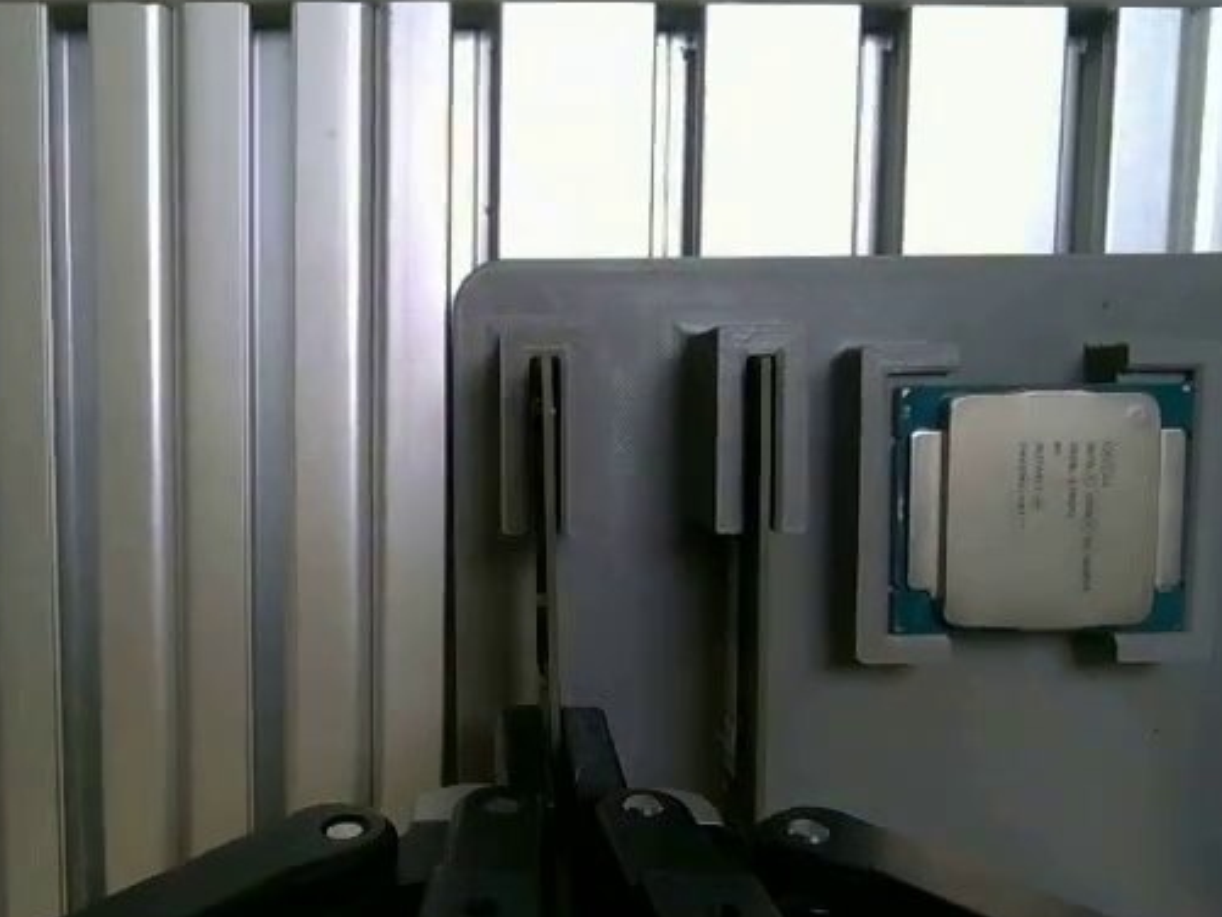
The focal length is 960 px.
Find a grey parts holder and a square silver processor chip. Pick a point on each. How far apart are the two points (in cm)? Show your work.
Grey parts holder: pixel (725, 379), depth ≈ 16.0 cm
Square silver processor chip: pixel (1050, 469), depth ≈ 16.9 cm
Difference in the image plane ≈ 6.2 cm
Depth difference = 16.9 − 16.0 = 0.9 cm
Straight-line distance = √(difference in the image plane² + depth difference²) = √(6.2² + 0.9²) = 6.3 cm
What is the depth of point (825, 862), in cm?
10.0
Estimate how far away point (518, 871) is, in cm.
9.8
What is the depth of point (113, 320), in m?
0.19
